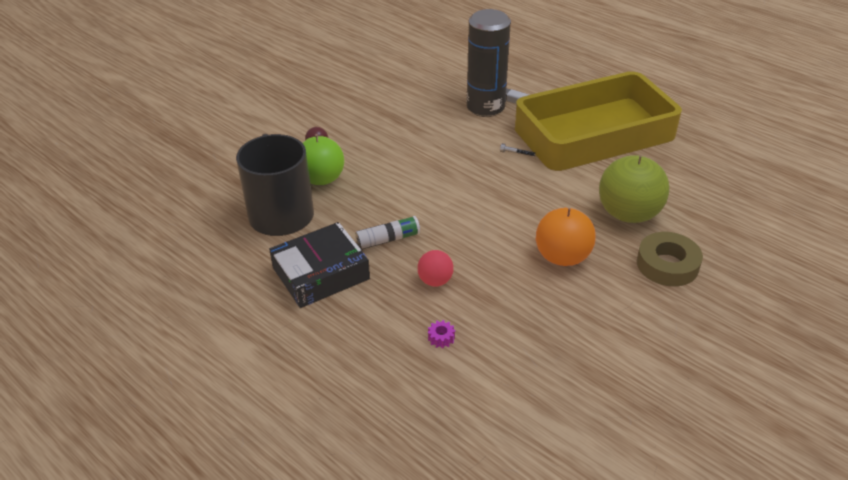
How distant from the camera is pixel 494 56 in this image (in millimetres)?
1039

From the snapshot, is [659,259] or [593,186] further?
[593,186]

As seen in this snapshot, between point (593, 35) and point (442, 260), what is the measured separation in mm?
592

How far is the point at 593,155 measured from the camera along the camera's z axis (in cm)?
101.9

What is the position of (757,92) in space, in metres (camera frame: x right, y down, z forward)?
(0.464, -0.205, 1.142)

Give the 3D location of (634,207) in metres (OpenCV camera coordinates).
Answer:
(0.230, -0.036, 0.898)

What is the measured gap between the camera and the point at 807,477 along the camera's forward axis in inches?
27.36

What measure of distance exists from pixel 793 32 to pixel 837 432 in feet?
2.49

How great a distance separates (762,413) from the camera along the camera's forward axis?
0.74 meters

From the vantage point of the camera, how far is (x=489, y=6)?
1.34 metres

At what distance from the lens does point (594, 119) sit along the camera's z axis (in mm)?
1092

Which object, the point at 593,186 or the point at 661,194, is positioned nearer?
the point at 661,194

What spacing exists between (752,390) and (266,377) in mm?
455

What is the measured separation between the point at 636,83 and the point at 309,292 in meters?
0.55

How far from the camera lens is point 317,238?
88.2cm

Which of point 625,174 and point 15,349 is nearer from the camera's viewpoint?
point 15,349

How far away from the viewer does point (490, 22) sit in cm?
102.1
